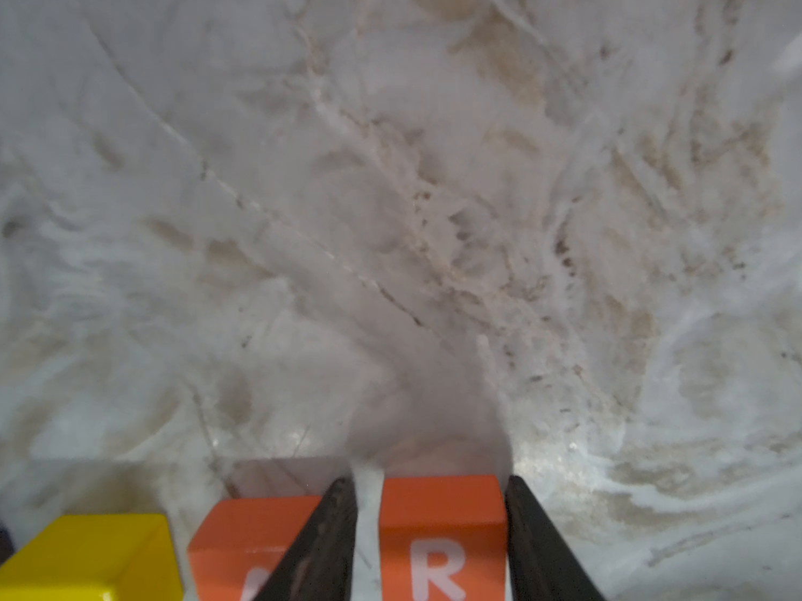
the depth at the orange oblong block at column 250, row 530 in m? A rough figure will do. -> 0.09
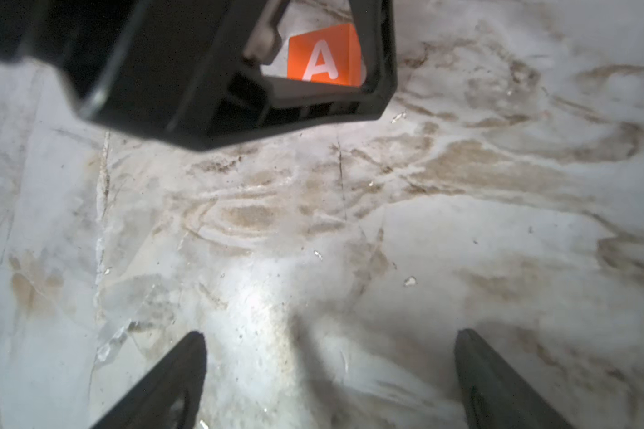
the depth at the orange block in m? A rough figure will do. -> 0.13
